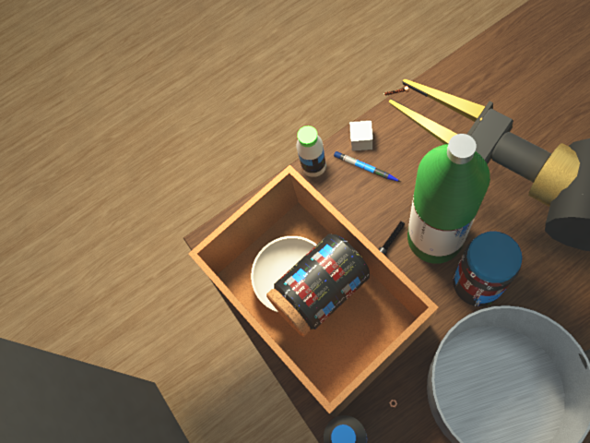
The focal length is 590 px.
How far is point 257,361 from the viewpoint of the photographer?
156.0cm

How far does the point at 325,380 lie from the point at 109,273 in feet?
3.293

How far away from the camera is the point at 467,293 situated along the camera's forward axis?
0.859 meters

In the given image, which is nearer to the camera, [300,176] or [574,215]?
[574,215]

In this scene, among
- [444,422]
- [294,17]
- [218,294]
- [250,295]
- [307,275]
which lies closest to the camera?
[444,422]

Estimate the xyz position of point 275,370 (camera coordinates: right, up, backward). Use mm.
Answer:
(-30, -228, -904)

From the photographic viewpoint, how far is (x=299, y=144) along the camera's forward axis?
936mm

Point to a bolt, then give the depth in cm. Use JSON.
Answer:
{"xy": [391, 238], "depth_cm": 94.4}

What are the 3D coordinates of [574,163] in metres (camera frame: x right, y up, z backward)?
(0.344, 0.071, -0.727)

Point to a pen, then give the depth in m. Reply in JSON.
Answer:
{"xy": [364, 166], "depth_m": 0.995}

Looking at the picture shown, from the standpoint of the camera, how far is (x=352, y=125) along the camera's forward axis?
3.271ft

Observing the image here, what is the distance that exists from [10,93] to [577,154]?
1.829 meters

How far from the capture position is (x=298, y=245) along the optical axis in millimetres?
947

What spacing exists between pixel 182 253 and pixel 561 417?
112.7cm

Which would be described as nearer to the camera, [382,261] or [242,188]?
[382,261]

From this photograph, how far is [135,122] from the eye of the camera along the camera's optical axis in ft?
6.144

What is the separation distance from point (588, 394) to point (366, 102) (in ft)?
3.949

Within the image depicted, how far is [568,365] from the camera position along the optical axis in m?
0.807

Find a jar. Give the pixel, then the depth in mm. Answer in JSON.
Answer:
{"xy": [319, 283], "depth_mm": 814}

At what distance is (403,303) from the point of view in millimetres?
901
